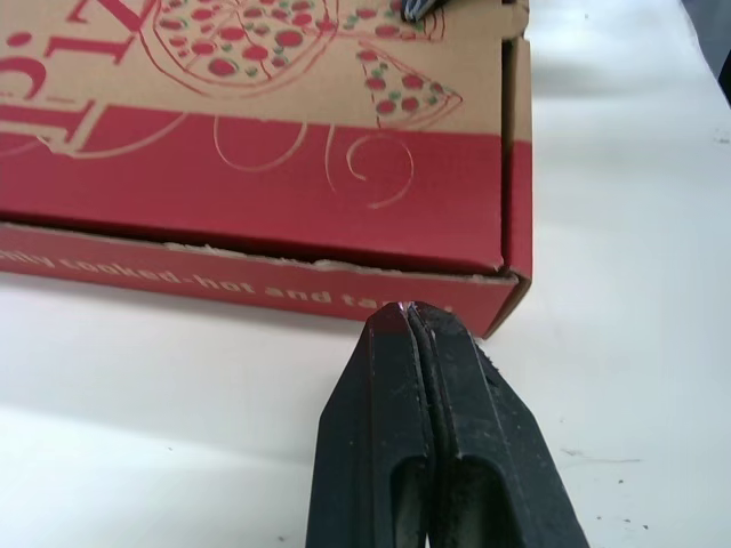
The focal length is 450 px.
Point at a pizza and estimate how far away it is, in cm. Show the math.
Location: (226, 48)
Edge pixels: (145, 48), (323, 48)
Size in pixels = 323 - 145 = 178 px
True size: about 6.5 cm
Depth = focal length * true size / size in pixels = 450 * 6.5 / 178 = 16.4 cm
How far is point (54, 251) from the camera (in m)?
0.133
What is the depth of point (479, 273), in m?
0.108
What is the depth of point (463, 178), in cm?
12.3
